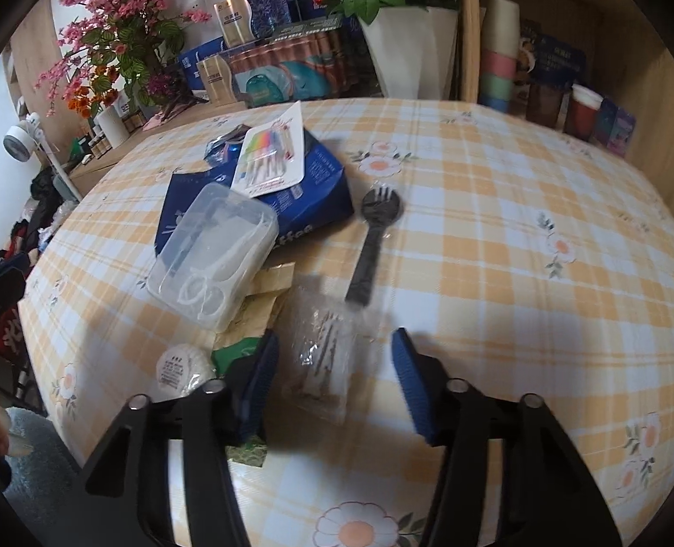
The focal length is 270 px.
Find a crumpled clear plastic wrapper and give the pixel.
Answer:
[324,356]

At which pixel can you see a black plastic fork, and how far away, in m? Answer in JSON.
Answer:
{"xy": [372, 239], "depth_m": 0.178}

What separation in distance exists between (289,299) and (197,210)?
0.254 feet

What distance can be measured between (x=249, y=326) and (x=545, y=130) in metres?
0.474

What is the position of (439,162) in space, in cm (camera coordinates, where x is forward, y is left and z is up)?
(22.8, -9.8, 10.6)

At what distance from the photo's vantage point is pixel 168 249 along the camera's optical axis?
135 millimetres

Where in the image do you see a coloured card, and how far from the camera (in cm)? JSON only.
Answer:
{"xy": [272, 154], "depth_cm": 20.9}

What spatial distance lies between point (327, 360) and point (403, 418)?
0.155 feet

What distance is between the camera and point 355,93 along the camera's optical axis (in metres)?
0.447

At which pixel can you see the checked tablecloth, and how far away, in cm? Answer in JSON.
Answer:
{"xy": [487, 217], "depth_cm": 17.9}

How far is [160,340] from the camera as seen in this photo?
6.07 inches

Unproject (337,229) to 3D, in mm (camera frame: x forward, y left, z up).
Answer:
(190, 0, 31)

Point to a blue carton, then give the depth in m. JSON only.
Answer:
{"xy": [309, 195], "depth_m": 0.171}

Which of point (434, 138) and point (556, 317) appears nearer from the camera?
point (556, 317)

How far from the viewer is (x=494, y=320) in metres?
0.133

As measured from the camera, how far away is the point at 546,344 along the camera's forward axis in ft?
0.384

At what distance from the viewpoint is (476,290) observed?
146 mm

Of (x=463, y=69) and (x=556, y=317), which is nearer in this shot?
(x=556, y=317)

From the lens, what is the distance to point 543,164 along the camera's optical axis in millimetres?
219

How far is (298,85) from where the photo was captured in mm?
384

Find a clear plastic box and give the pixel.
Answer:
(214, 256)

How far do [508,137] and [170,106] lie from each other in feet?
3.447

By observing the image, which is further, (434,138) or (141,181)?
(141,181)
